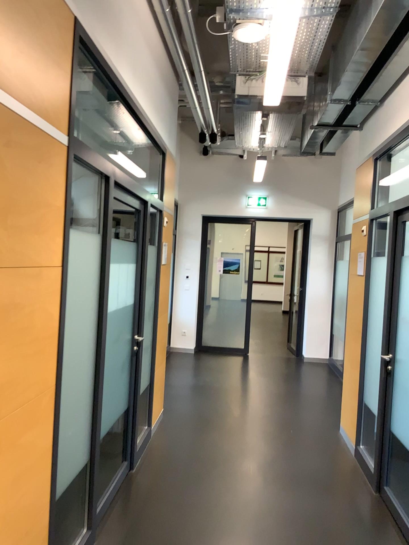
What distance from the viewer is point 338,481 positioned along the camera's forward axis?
3.46 m

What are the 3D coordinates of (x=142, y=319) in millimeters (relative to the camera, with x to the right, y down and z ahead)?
(-535, 464, 3986)

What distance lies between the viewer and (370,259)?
3.85m

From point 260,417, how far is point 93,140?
10.6 feet

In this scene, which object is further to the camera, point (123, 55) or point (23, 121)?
point (123, 55)

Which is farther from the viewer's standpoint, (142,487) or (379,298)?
(379,298)

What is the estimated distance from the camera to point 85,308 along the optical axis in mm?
2332

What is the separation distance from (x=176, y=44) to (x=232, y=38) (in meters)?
0.68

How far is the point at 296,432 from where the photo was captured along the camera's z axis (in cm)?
434

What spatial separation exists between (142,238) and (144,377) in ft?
4.01

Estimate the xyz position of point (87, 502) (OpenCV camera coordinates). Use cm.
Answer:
(-69, 141, 271)

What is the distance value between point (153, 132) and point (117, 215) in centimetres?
87

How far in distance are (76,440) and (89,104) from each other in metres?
3.38

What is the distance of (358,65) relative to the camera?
3.11 m

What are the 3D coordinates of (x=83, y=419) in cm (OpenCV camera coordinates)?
(-61, 78, 230)

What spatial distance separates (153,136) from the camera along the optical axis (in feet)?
11.7

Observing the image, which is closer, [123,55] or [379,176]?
[123,55]

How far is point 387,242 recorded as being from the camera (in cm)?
344

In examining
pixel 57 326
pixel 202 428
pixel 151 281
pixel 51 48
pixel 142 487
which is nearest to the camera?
pixel 51 48

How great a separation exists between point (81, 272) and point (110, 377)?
190 cm

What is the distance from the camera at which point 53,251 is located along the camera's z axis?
6.02ft

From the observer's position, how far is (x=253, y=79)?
3.60m

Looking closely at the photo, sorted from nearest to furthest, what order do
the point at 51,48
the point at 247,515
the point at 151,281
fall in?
the point at 51,48
the point at 247,515
the point at 151,281
